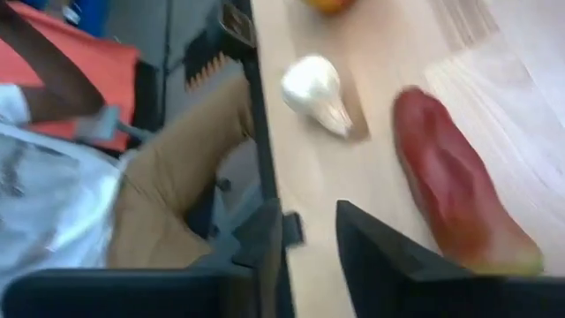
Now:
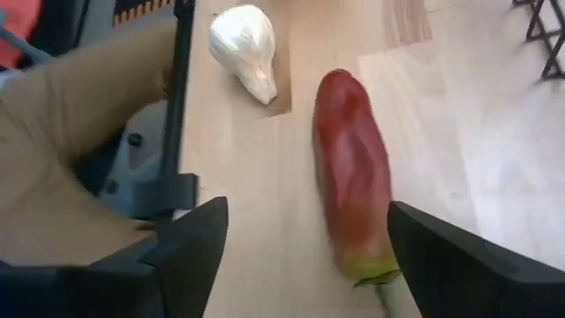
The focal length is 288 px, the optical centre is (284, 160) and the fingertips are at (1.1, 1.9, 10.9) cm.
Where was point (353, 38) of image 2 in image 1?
[413, 52]
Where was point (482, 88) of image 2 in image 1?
out of view
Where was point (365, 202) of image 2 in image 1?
[473, 213]
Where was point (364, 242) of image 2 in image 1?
[481, 251]
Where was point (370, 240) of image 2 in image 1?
[489, 248]
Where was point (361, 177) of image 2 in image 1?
[460, 189]
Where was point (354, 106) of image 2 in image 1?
[434, 121]
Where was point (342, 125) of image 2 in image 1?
[427, 142]
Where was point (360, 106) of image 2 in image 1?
[440, 119]
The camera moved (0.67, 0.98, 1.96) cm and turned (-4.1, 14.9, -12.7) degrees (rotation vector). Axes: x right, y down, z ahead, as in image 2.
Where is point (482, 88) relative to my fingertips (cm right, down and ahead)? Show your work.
In image 1: out of view, so can't triangulate
Estimated depth ≈ 16.2 cm
Right of the camera ≈ 11.3 cm
Down from the camera ≈ -4.1 cm
From the fingertips = (right, down, depth) - fingertips = (11.3, -4.1, 16.2) - (1.1, 1.9, 10.9) = (10.2, -6.0, 5.3) cm
Is that point where the fingertips would close? no
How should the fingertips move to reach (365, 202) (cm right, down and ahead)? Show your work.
In image 1: (473, 213)
Lens distortion: small
With the camera's turn undone = (473, 213) rotated by (4.1, -14.9, 12.7) degrees = (367, 215)
Shift in y = 215 - 202 = 13 px
Pixels from centre = 215 - 160 = 55 px
Depth = (focal length × move down - pixels from centre × move ahead) / shift = (288 × 0.98 - 55 × 1.96) / 13 = (282.24 - 107.8) / 13 = 174.44 / 13 = 13.4 cm
Right of the camera = (x - centre x) × depth / focal length = (365 - 284) × 13.4 / 288 = 3.8 cm
Down from the camera = (y - centre y) × depth / focal length = (202 - 160) × 13.4 / 288 = 2.0 cm
From the fingertips = (right, down, depth) - fingertips = (3.8, 2.0, 13.4) - (1.1, 1.9, 10.9) = (2.7, 0.1, 2.5) cm
Is that point where the fingertips would close? no
